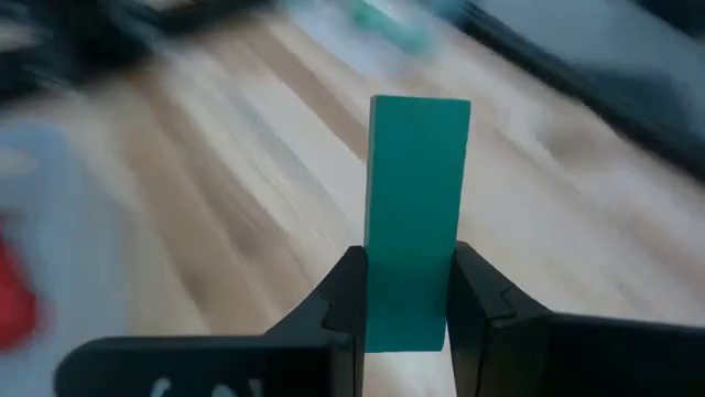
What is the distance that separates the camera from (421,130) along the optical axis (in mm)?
88

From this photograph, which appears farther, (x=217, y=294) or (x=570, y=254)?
(x=570, y=254)

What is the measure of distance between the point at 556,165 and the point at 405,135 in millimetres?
291

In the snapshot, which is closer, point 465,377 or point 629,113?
point 465,377

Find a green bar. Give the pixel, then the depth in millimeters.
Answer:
(416,221), 93 millimeters

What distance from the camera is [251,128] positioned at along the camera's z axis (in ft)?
1.12

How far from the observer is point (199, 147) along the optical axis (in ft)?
1.07

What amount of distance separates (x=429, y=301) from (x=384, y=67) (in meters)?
0.35

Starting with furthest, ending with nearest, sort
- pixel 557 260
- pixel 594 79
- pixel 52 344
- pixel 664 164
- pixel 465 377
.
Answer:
1. pixel 594 79
2. pixel 664 164
3. pixel 557 260
4. pixel 52 344
5. pixel 465 377

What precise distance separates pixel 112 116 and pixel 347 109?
0.756ft

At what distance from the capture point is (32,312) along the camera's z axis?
9.18 inches

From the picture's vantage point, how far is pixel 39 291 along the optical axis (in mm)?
247

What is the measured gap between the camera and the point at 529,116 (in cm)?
35.9

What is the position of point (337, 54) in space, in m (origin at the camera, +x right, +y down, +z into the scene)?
(-0.023, -0.166, 0.406)

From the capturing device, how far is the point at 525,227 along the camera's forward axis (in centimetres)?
28.7

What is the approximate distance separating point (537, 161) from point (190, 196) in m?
0.31

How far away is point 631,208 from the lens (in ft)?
0.98

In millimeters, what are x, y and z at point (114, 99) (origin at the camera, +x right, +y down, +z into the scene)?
(-248, -102, 358)
